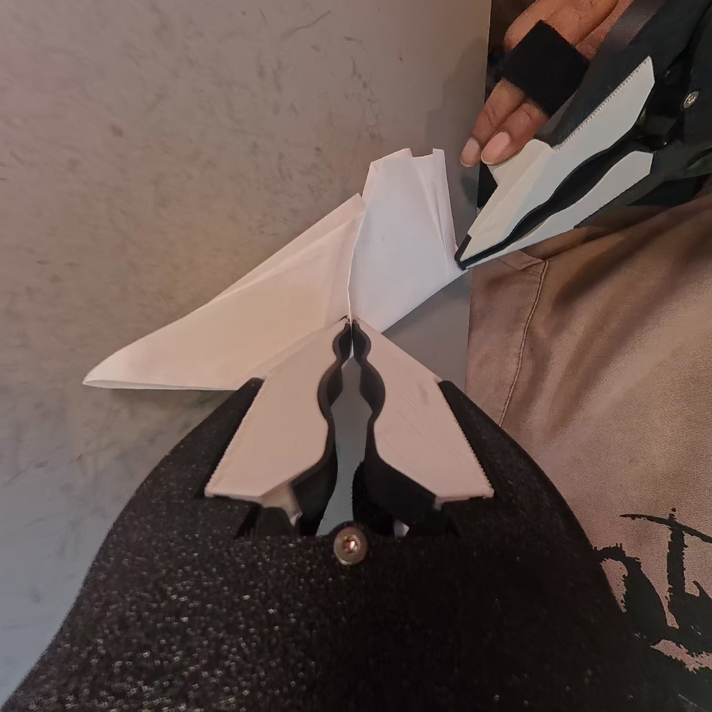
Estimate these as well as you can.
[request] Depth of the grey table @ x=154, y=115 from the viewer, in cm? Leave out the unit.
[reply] 10.3
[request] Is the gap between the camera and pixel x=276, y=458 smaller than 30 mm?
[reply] Nope.
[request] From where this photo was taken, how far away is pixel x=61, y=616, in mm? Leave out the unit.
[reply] 94
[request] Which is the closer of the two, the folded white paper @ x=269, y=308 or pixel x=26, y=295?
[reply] pixel x=26, y=295
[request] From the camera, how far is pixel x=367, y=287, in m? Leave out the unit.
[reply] 0.156
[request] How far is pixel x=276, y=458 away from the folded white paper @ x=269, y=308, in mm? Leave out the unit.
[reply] 73
